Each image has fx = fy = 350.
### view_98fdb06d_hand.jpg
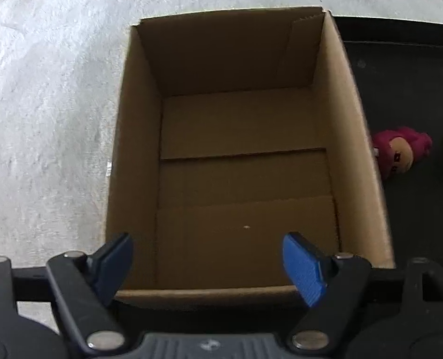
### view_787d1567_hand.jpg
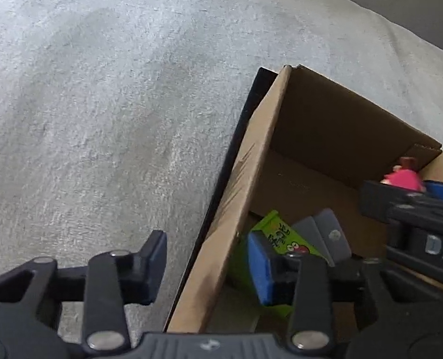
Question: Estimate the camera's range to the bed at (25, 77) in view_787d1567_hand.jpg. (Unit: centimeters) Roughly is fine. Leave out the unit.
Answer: 29

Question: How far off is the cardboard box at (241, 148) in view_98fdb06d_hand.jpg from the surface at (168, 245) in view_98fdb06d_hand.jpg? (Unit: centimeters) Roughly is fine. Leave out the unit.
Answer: 10

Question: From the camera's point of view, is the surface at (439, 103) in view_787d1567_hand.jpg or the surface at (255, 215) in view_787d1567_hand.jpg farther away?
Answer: surface at (439, 103) in view_787d1567_hand.jpg

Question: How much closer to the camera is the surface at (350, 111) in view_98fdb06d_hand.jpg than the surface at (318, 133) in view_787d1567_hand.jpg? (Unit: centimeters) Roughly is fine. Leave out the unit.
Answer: 7

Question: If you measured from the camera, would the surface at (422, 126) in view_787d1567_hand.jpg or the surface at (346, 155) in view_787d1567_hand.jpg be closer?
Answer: surface at (346, 155) in view_787d1567_hand.jpg

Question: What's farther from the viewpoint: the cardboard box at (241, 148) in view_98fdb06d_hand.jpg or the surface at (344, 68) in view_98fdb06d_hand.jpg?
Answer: cardboard box at (241, 148) in view_98fdb06d_hand.jpg

